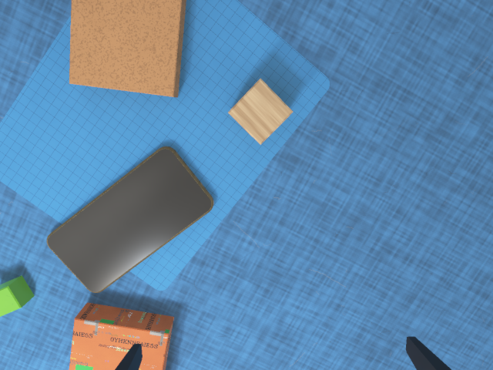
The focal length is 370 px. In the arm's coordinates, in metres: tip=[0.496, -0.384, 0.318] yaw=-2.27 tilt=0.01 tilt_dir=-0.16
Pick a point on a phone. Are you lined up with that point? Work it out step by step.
Phone: at (131, 220)
Going straight down, the gripper lands at: (253, 188)
Error right in the image ≈ -0.120 m
Error up in the image ≈ -0.027 m
Image right, in the arm's axes = (cos(yaw), sin(yaw)) = (cos(-2.27), sin(-2.27)) = (-0.644, -0.765)
Image up, in the arm's axes = (-sin(yaw), cos(yaw)) = (0.765, -0.644)
Move = error right × image right + error up × image up = -0.120 × (-0.644, -0.765) + (-0.027) × (0.765, -0.644) = (0.057, 0.109) m
Goal = tip + move = (0.496, -0.384) + (0.057, 0.109) = (0.553, -0.275) m
Distance to move = √(0.057² + 0.109²) = 0.123 m
Lined up (within 0.02 m)? 0.123 ≥ 0.02, so no
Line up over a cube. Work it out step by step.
Cube: at (260, 112)
Going straight down, the gripper lands at: (253, 188)
Error right in the image ≈ 0.006 m
Error up in the image ≈ 0.075 m
Image right, in the arm's axes = (cos(yaw), sin(yaw)) = (cos(-2.27), sin(-2.27)) = (-0.644, -0.765)
Image up, in the arm's axes = (-sin(yaw), cos(yaw)) = (0.765, -0.644)
Move = error right × image right + error up × image up = 0.006 × (-0.644, -0.765) + 0.075 × (0.765, -0.644) = (0.054, -0.053) m
Goal = tip + move = (0.496, -0.384) + (0.054, -0.053) = (0.550, -0.437) m
Distance to move = √(0.054² + (-0.053)²) = 0.076 m
Already lined up (within 0.02 m)? 0.076 ≥ 0.02, so no
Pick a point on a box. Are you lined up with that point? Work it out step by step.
Box: at (127, 45)
Going straight down, the gripper lands at: (253, 188)
Error right in the image ≈ -0.106 m
Error up in the image ≈ 0.133 m
Image right, in the arm's axes = (cos(yaw), sin(yaw)) = (cos(-2.27), sin(-2.27)) = (-0.644, -0.765)
Image up, in the arm's axes = (-sin(yaw), cos(yaw)) = (0.765, -0.644)
Move = error right × image right + error up × image up = -0.106 × (-0.644, -0.765) + 0.133 × (0.765, -0.644) = (0.170, -0.005) m
Goal = tip + move = (0.496, -0.384) + (0.170, -0.005) = (0.666, -0.389) m
Distance to move = √(0.170² + (-0.005)²) = 0.170 m
Lined up (within 0.02 m)? 0.170 ≥ 0.02, so no
